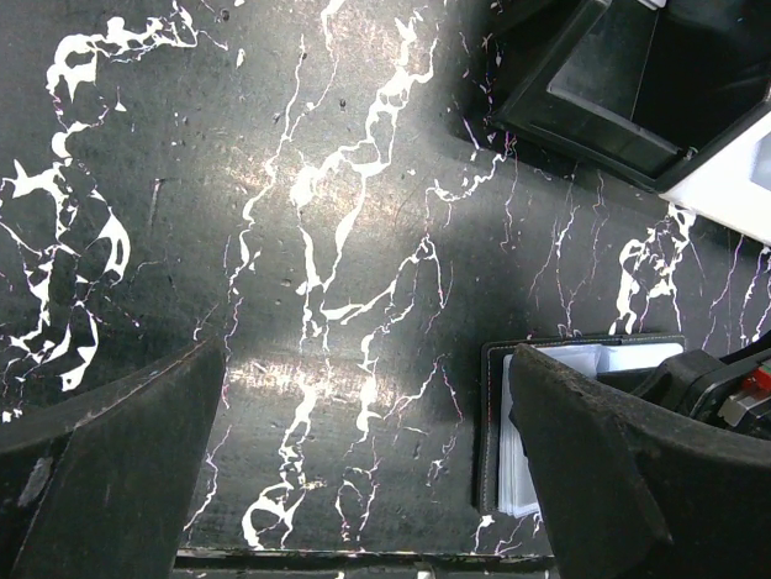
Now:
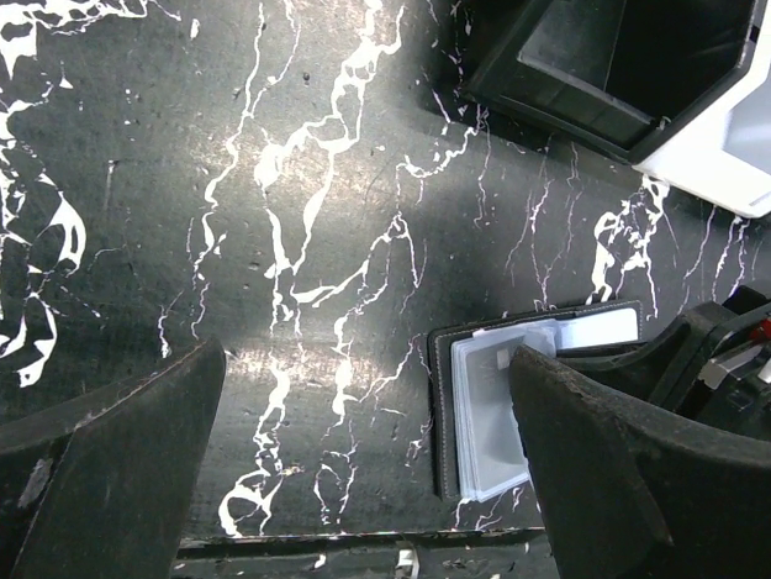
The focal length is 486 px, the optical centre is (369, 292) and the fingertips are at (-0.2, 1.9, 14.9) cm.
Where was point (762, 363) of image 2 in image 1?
out of view
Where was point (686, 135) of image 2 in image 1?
[713, 165]
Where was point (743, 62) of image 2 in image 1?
[770, 96]
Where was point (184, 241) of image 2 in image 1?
[221, 256]
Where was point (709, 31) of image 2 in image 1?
[737, 65]
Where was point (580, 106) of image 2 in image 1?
[607, 136]
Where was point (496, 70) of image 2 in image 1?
[525, 100]
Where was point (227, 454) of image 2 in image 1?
[253, 466]
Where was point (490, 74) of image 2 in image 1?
[519, 104]
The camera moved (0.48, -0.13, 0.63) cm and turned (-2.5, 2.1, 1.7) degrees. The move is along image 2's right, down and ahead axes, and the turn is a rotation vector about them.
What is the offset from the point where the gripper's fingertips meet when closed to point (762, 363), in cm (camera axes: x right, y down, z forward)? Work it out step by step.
Match in image 1: out of view, so can't triangulate
Estimated depth ≈ 16.5 cm
Right of the camera ≈ 13.6 cm
Down from the camera ≈ 2.5 cm
From the fingertips = (right, down, depth) - fingertips = (13.6, 2.5, 16.5) - (-0.2, 1.9, 14.9) = (13.8, 0.6, 1.6) cm
Between the fingers? no
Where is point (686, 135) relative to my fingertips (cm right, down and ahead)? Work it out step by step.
Match in image 1: (713, 165)
Lens distortion: small
With the camera's turn undone = (713, 165) rotated by (2.5, -2.1, -1.7) degrees = (687, 136)
Shift in x = 687 - 686 = 1 px, too small to triangulate
Estimated depth ≈ 25.3 cm
Right of the camera ≈ 16.8 cm
Down from the camera ≈ -8.3 cm
From the fingertips = (right, down, depth) - fingertips = (16.8, -8.3, 25.3) - (-0.2, 1.9, 14.9) = (17.0, -10.2, 10.4) cm
Between the fingers? no
